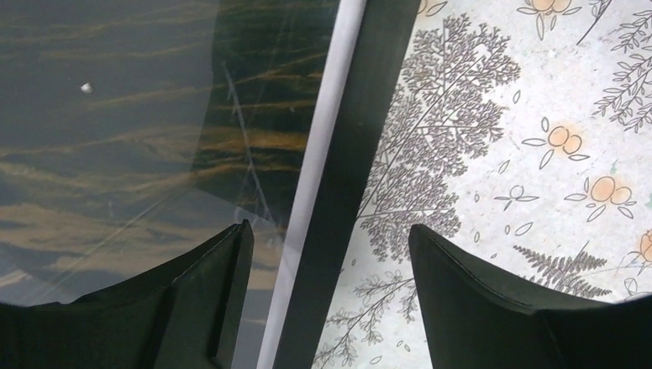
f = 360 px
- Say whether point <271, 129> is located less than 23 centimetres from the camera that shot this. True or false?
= true
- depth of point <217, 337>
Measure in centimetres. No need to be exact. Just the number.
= 10
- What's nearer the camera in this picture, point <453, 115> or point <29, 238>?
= point <453, 115>
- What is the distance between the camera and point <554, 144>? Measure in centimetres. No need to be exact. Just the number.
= 16
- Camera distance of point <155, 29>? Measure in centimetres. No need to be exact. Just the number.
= 16
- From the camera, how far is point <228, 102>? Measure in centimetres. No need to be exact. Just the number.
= 16
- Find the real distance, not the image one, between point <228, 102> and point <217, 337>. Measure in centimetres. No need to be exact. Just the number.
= 10
